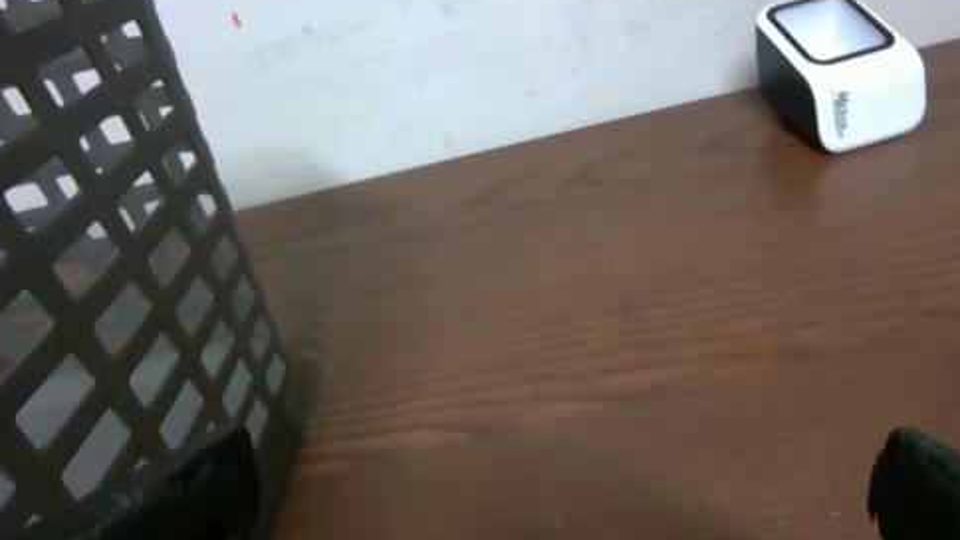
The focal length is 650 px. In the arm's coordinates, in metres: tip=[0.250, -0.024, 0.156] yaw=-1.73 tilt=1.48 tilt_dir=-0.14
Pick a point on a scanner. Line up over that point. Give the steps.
Scanner: at (840, 72)
Going straight down, the gripper lands: below the picture
Gap right in the picture ~ 0.181 m
Gap up in the picture ~ 0.381 m
Picture right, in the arm's axes = (cos(yaw), sin(yaw)) = (cos(-1.73), sin(-1.73)) = (-0.159, -0.987)
Picture up, in the arm's axes = (-sin(yaw), cos(yaw)) = (0.987, -0.159)
Move = gap right * picture right + gap up * picture up = 0.181 * (-0.159, -0.987) + 0.381 * (0.987, -0.159) = (0.347, -0.239) m
New position = tip + move = (0.250, -0.024) + (0.347, -0.239) = (0.597, -0.263) m
Length of the move = sqrt(0.347**2 + (-0.239)**2) = 0.421 m
Lined up before moving (within 0.02 m)? 0.421 >= 0.02, so no
